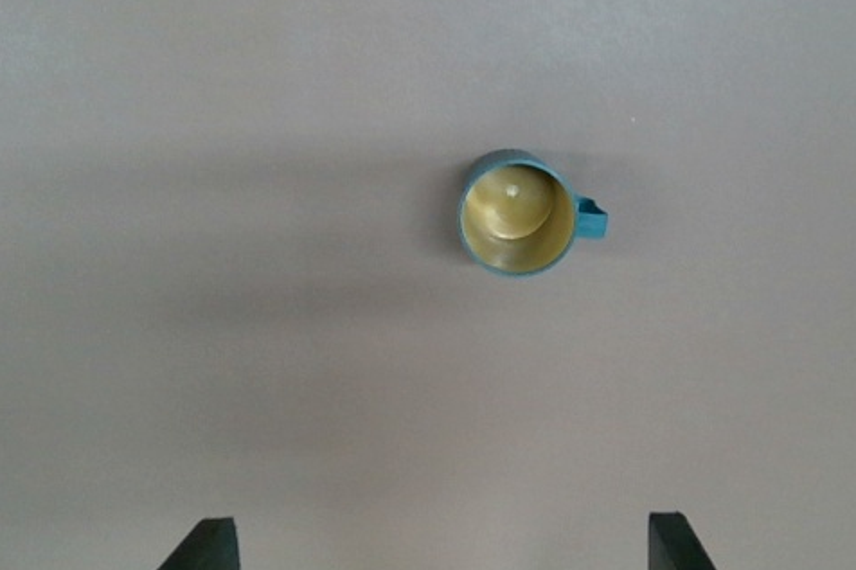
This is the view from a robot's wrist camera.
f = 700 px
Lateral offset, tool tip to the cup near 524,216?
4.2 cm right.

Moving forward 20 cm along where it's aimed, does the hand stay short of the cup near 524,216? Yes or no?
Yes.

